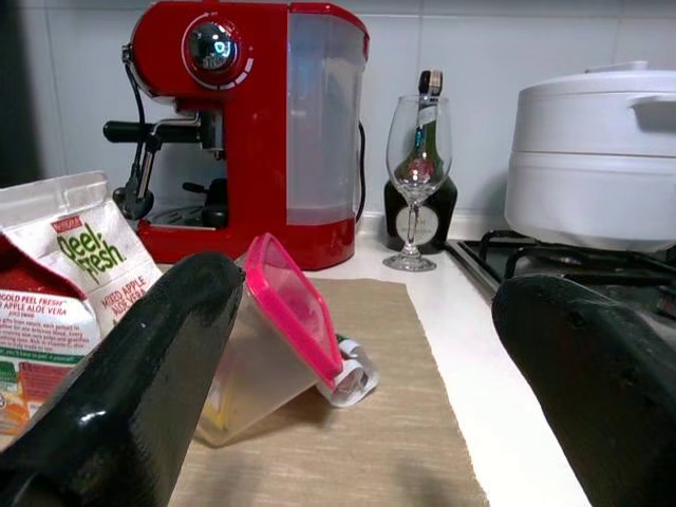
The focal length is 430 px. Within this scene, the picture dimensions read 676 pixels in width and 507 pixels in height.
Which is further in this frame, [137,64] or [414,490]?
[137,64]

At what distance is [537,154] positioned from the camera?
0.458 meters

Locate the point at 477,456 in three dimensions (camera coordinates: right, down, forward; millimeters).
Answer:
(62, 92, 189)

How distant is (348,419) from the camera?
8.18 inches

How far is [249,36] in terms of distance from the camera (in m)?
0.418

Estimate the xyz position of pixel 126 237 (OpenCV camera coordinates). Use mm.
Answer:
(-109, -7, 220)

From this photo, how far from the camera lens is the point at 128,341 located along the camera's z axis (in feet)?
0.208

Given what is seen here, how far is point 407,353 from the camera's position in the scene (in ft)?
0.925

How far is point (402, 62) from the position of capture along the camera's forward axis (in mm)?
617

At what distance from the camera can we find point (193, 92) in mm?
439

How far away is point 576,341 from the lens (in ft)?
0.244

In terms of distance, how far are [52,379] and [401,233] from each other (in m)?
0.440

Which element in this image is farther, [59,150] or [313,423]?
[59,150]

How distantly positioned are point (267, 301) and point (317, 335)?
0.105 feet

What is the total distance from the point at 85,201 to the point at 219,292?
6.07 inches

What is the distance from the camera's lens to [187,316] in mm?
73

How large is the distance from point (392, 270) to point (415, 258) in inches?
1.66

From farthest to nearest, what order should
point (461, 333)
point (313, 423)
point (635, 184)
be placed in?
1. point (635, 184)
2. point (461, 333)
3. point (313, 423)

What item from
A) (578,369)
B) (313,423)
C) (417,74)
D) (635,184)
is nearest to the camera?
(578,369)

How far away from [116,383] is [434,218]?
0.516 metres

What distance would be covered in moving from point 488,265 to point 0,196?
0.434 metres

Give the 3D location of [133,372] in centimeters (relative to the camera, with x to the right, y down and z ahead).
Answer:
(-2.9, 1.7, 6.0)

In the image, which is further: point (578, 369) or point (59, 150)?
point (59, 150)
